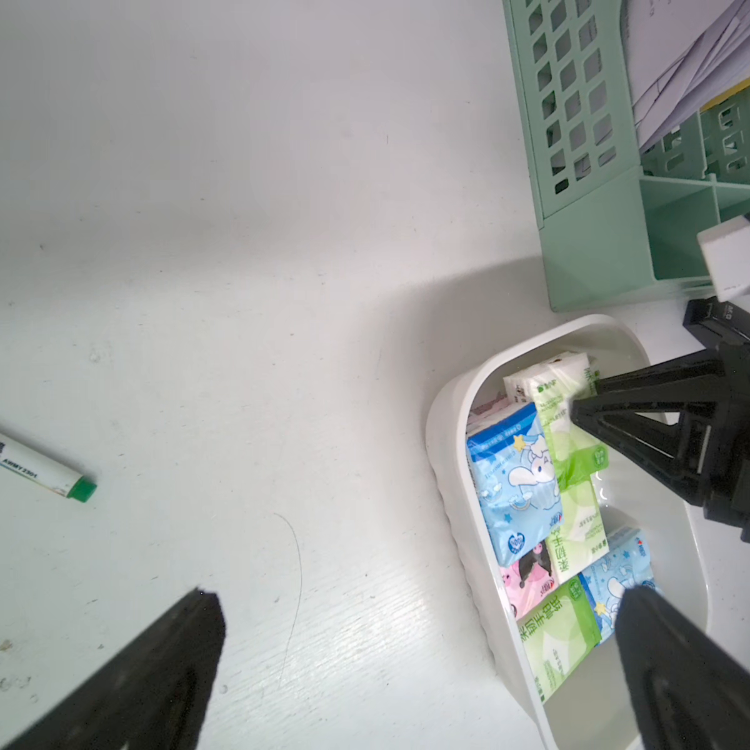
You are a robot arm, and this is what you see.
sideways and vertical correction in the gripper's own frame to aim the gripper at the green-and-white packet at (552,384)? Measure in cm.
right: 8 cm, then down: 3 cm

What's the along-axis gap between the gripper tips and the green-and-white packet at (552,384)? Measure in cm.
16 cm

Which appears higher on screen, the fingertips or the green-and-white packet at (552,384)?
the green-and-white packet at (552,384)

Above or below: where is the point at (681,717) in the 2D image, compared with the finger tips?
below

